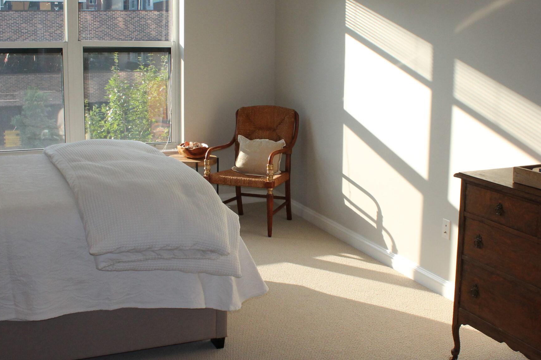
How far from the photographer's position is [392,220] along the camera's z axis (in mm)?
3975

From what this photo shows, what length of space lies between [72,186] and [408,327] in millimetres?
1767

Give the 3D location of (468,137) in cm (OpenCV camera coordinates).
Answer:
(105, -22, 324)

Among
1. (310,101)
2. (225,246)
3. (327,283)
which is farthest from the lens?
(310,101)

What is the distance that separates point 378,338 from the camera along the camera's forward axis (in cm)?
304

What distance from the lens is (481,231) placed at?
2.54 m

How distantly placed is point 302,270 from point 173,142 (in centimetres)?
195

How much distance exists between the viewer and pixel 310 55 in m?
4.82

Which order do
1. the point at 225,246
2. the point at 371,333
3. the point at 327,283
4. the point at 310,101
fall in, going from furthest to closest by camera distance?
the point at 310,101
the point at 327,283
the point at 371,333
the point at 225,246

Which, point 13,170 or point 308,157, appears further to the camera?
point 308,157

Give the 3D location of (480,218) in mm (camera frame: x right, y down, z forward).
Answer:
(862, 159, 2534)

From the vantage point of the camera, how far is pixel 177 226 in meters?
2.53

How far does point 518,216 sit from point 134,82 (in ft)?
11.9

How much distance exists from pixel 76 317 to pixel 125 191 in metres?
0.55

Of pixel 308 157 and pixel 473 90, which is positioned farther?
pixel 308 157

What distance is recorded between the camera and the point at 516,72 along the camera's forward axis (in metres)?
2.90

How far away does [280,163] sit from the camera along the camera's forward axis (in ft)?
16.8

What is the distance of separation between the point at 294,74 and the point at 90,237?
302 centimetres

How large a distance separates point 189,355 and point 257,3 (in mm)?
3336

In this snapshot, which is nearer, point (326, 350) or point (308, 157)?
point (326, 350)

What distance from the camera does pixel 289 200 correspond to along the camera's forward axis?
198 inches

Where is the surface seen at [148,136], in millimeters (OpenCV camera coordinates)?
(-1030, -374, 5256)

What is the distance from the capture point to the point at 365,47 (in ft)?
13.4
